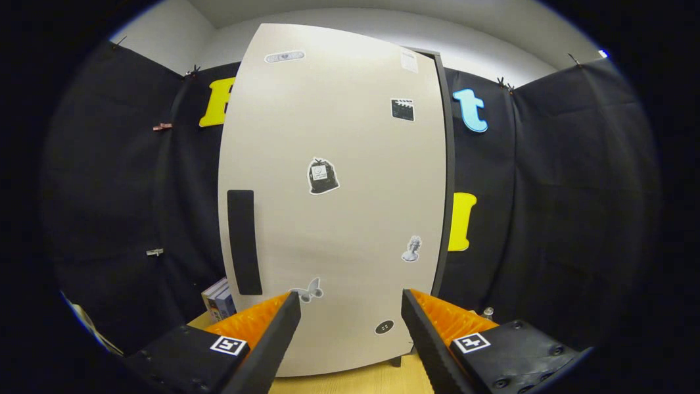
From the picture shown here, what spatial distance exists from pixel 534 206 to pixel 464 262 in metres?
0.472

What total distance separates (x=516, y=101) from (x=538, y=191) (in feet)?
1.954

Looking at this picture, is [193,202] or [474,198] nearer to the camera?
[193,202]

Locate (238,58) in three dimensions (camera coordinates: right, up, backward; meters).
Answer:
(-0.576, 0.820, -0.769)

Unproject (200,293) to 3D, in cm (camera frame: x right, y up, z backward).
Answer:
(-75.1, -54.2, -77.4)

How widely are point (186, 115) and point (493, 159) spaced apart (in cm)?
150.6

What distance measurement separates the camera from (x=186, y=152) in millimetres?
756

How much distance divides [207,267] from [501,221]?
1.433m

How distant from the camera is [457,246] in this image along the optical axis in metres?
0.883

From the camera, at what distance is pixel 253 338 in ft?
0.247

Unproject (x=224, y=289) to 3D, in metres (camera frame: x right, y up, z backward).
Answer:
(-0.358, -0.296, -0.483)

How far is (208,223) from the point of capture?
2.538 ft

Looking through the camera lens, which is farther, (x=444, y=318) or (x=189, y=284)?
(x=189, y=284)

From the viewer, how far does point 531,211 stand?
75.6 centimetres

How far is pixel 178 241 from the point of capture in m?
0.749

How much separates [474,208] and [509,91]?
0.853 m

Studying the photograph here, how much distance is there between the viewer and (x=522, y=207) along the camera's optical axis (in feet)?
2.673

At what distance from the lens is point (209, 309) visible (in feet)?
1.421

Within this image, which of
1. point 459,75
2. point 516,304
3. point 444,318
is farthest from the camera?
point 459,75

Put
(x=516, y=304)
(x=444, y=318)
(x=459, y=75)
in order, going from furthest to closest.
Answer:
(x=459, y=75) → (x=516, y=304) → (x=444, y=318)

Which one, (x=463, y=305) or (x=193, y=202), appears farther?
(x=463, y=305)

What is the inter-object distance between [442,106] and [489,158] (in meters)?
0.722

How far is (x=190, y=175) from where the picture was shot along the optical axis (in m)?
0.762
